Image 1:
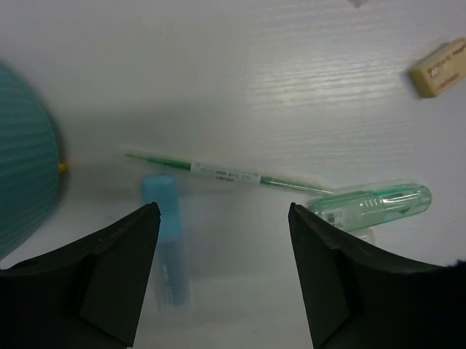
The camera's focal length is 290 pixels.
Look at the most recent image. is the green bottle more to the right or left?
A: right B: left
A
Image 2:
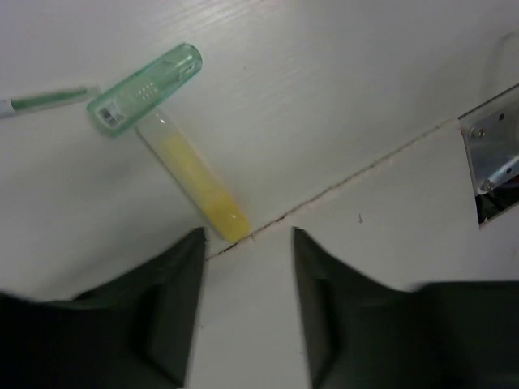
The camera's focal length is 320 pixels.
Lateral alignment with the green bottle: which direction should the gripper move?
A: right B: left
B
